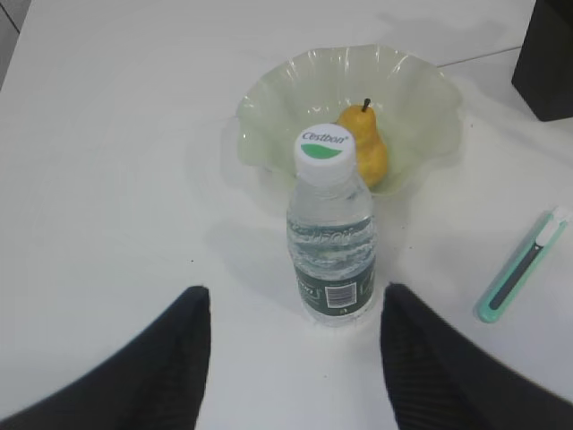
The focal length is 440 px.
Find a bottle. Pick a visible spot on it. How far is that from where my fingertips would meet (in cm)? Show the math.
Where the fingertips would meet: pixel (295, 316), depth: about 12.0 cm
Bottle: pixel (331, 227), depth: about 25.3 cm
Ahead = object depth - fingertip depth = 25.3 - 12.0 = 13.3 cm
Right of the fingertips: about 2.3 cm
Down from the fingertips: about -1.6 cm
Total distance = sqrt(ahead^2 + right^2 + down^2) = sqrt(13.3^2 + 2.3^2 + (-1.6)^2) = 13.6 cm
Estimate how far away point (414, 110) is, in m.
0.46
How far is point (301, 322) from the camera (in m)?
0.36
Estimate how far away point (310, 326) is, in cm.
35.3
